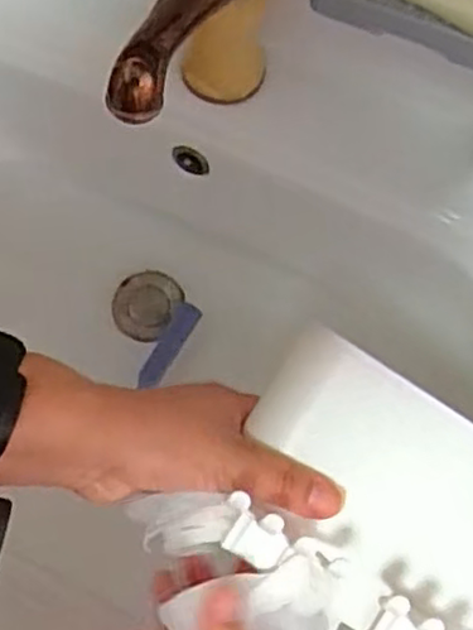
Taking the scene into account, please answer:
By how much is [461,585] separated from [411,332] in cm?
21.6

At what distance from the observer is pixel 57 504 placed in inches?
16.70

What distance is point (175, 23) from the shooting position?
1.390ft

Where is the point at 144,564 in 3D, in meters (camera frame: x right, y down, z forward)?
(-0.049, 0.131, 0.430)

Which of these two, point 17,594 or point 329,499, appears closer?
point 329,499

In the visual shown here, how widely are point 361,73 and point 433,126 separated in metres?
0.06

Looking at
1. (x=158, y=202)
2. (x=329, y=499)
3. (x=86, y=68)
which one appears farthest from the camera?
(x=158, y=202)

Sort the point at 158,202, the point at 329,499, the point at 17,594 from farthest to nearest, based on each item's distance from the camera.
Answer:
1. the point at 158,202
2. the point at 17,594
3. the point at 329,499

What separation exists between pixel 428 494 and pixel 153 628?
158mm

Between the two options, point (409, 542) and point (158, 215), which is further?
point (158, 215)

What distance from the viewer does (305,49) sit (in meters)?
0.57

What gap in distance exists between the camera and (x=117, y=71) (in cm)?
40.9

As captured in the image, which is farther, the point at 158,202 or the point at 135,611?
the point at 158,202

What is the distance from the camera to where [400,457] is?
39.5cm

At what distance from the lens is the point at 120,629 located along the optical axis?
430 millimetres

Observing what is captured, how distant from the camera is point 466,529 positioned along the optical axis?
1.300 feet

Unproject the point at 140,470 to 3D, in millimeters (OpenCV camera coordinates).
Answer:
(-43, 69, 363)

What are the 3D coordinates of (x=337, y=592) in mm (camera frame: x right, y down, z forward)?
(48, 131, 392)

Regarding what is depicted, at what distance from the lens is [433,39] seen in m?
0.41

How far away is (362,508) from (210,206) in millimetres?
319

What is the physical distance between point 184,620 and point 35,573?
93mm

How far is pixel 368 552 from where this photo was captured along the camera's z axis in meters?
0.40

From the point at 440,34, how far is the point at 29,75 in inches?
13.01
